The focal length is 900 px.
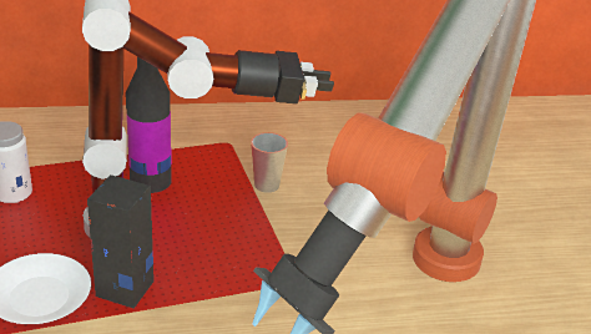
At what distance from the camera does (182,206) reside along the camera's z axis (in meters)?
1.603

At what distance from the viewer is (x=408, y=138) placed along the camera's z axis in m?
0.931

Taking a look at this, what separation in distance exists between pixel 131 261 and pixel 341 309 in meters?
0.337

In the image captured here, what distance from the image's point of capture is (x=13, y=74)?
1.845 m

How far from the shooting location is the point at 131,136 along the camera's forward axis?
157.1 cm

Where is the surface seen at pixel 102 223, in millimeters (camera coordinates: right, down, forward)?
(-280, 82, 1306)

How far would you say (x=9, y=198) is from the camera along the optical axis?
156.3 cm

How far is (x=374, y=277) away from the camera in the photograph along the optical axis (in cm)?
148.5

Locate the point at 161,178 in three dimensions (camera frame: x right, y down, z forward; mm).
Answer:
(-241, 21, 1620)

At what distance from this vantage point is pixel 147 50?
1324 mm

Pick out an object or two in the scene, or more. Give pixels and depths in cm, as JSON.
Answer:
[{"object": "plate", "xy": [38, 288], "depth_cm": 140.0}, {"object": "box", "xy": [121, 239], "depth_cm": 131.0}, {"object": "cup", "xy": [268, 160], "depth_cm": 160.4}, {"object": "jar", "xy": [8, 162], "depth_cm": 152.1}]

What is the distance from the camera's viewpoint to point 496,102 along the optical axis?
1.333 m
